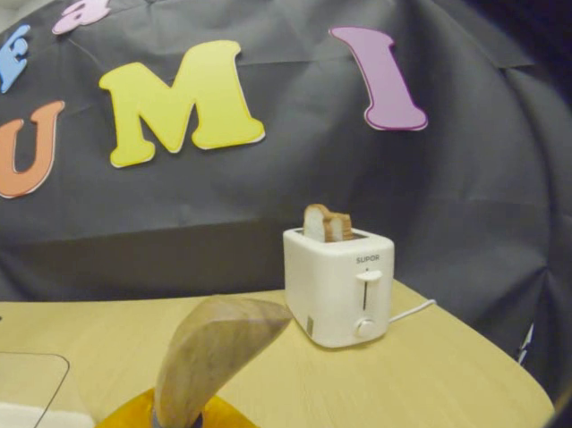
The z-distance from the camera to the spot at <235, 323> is 82 millimetres.
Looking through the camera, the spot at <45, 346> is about 313 millimetres away.
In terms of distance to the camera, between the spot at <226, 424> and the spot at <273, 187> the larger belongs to the spot at <273, 187>.
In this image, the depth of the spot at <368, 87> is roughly 527 millimetres.
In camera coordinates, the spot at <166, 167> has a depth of 559 millimetres.
